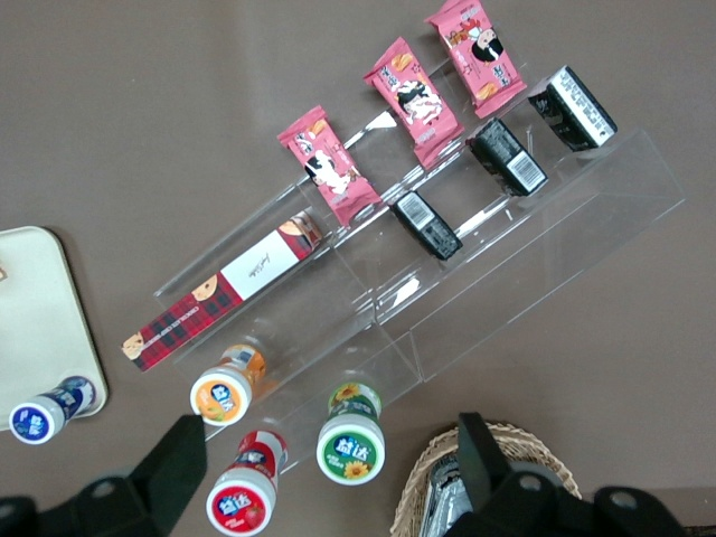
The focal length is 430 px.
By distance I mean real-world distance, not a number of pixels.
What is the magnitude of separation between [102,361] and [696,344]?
796mm

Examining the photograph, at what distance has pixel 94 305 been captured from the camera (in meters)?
0.577

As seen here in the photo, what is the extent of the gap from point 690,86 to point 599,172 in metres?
0.241

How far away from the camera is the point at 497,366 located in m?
0.571

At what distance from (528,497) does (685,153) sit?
582 millimetres

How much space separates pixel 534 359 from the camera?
56.8cm

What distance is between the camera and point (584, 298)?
551 millimetres

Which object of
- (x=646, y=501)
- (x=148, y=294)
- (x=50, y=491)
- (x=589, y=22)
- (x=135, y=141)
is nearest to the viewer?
(x=646, y=501)

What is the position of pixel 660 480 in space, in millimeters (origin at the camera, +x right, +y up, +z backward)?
(413, -294, -593)

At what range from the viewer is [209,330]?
55.3cm

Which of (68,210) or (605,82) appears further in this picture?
(68,210)

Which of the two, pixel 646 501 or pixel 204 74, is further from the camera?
pixel 204 74

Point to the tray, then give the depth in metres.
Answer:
(39,314), 0.580 metres

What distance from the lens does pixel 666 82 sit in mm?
499

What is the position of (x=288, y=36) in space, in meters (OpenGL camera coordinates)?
(-0.089, 0.276, -0.507)

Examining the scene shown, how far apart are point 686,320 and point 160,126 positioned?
711 millimetres

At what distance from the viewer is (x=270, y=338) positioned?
57.5 cm

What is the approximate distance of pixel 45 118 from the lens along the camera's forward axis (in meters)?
0.534
